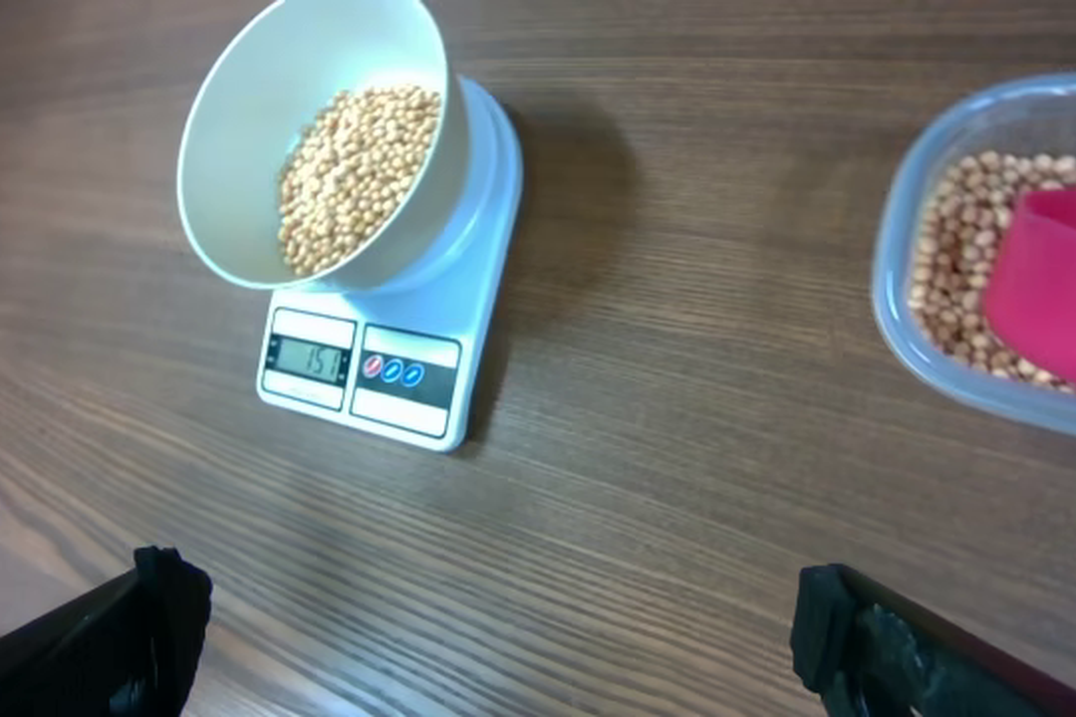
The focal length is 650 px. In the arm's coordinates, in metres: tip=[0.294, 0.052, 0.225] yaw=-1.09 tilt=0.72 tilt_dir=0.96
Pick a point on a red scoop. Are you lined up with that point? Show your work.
Red scoop: at (1067, 289)
Going straight down, the gripper lands at: (690, 521)
Gap right in the image ≈ 0.124 m
Gap up in the image ≈ 0.074 m
Image right, in the arm's axes = (cos(yaw), sin(yaw)) = (cos(-1.09), sin(-1.09)) = (0.462, -0.887)
Image up, in the arm's axes = (-sin(yaw), cos(yaw)) = (0.887, 0.462)
Move = gap right × image right + gap up × image up = 0.124 × (0.462, -0.887) + 0.074 × (0.887, 0.462) = (0.123, -0.076) m
New position = tip + move = (0.294, 0.052) + (0.123, -0.076) = (0.417, -0.024) m
Length of the move = √(0.123² + (-0.076)²) = 0.145 m
Lined up (within 0.02 m)? 0.145 ≥ 0.02, so no
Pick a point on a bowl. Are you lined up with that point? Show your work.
Bowl: at (269, 100)
Going straight down, the gripper lands at: (690, 521)
Gap right in the image ≈ -0.218 m
Gap up in the image ≈ 0.235 m
Image right, in the arm's axes = (cos(yaw), sin(yaw)) = (cos(-1.09), sin(-1.09)) = (0.462, -0.887)
Image up, in the arm's axes = (-sin(yaw), cos(yaw)) = (0.887, 0.462)
Move = gap right × image right + gap up × image up = -0.218 × (0.462, -0.887) + 0.235 × (0.887, 0.462) = (0.108, 0.302) m
New position = tip + move = (0.294, 0.052) + (0.108, 0.302) = (0.402, 0.354) m
Length of the move = √(0.108² + 0.302²) = 0.321 m
Lined up (within 0.02 m)? 0.321 ≥ 0.02, so no
